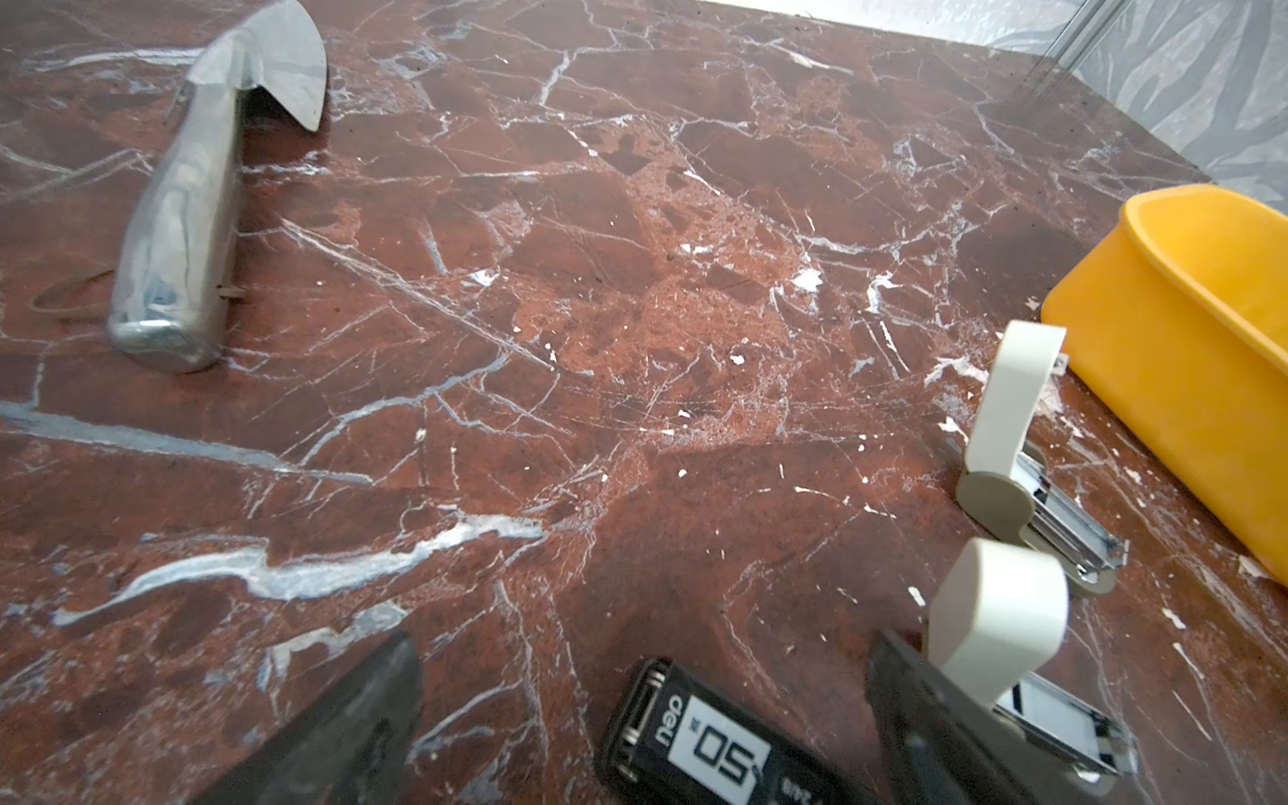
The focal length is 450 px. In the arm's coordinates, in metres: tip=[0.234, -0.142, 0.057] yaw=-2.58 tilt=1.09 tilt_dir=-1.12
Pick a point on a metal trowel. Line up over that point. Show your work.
Metal trowel: at (172, 289)
Where the gripper would land: (603, 686)
Offset right in the image ≈ -0.149 m
Offset up in the image ≈ 0.102 m
Image right, in the arm's axes = (cos(yaw), sin(yaw)) = (cos(-2.58), sin(-2.58)) = (-0.846, -0.533)
Image up, in the arm's axes = (-sin(yaw), cos(yaw)) = (0.533, -0.846)
Move = offset right × image right + offset up × image up = -0.149 × (-0.846, -0.533) + 0.102 × (0.533, -0.846) = (0.180, -0.007) m
Goal = tip + move = (0.234, -0.142) + (0.180, -0.007) = (0.414, -0.149) m
Length of the move = √(0.180² + (-0.007)²) = 0.180 m
Lined up already (within 0.02 m)? 0.180 ≥ 0.02, so no
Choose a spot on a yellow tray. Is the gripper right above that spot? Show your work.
Yellow tray: at (1169, 306)
Where the gripper would land: (603, 686)
Offset right in the image ≈ 0.248 m
Offset up in the image ≈ 0.137 m
Image right, in the arm's axes = (cos(yaw), sin(yaw)) = (cos(-2.58), sin(-2.58)) = (-0.846, -0.533)
Image up, in the arm's axes = (-sin(yaw), cos(yaw)) = (0.533, -0.846)
Move = offset right × image right + offset up × image up = 0.248 × (-0.846, -0.533) + 0.137 × (0.533, -0.846) = (-0.137, -0.248) m
Goal = tip + move = (0.234, -0.142) + (-0.137, -0.248) = (0.097, -0.390) m
Length of the move = √((-0.137)² + (-0.248)²) = 0.283 m
Lined up (within 0.02 m)? 0.283 ≥ 0.02, so no
